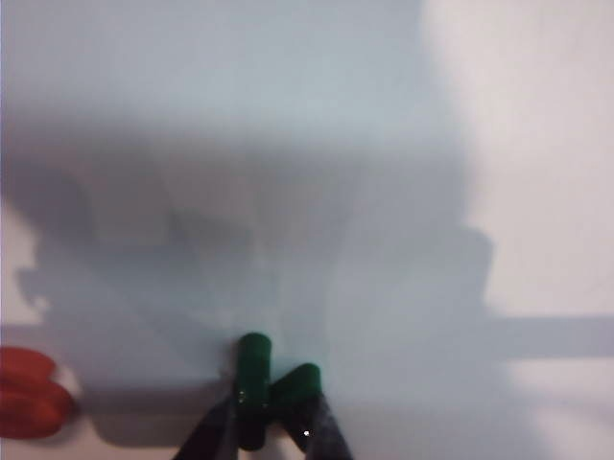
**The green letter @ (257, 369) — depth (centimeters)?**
8.7 cm

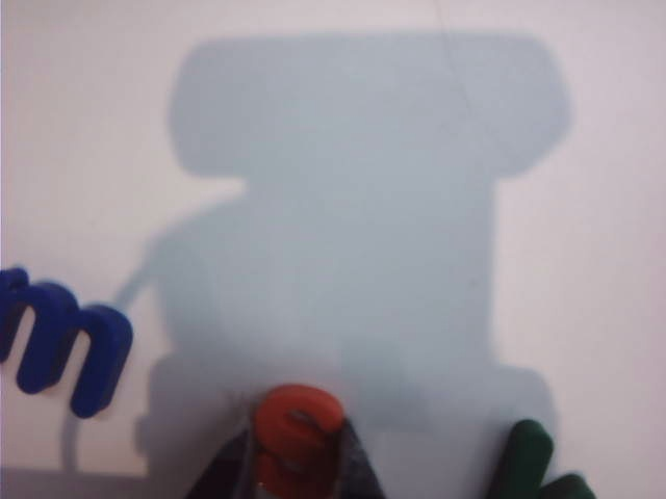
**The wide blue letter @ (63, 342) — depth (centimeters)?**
10.0 cm

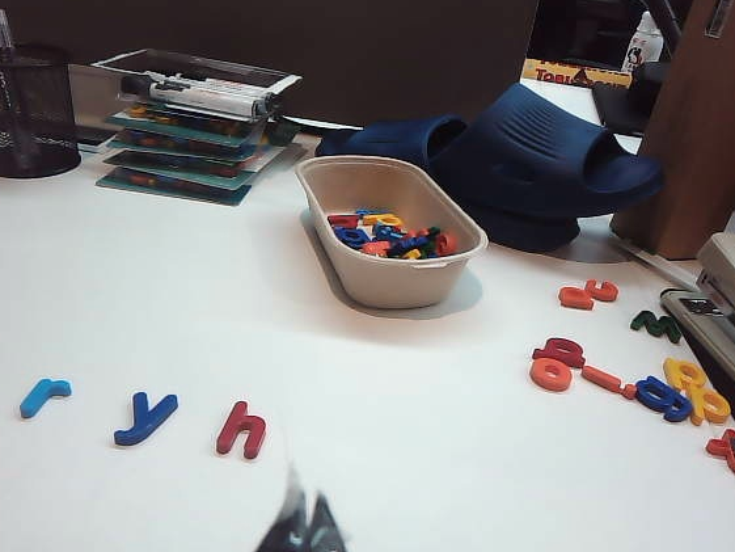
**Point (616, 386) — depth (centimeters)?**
36.3 cm

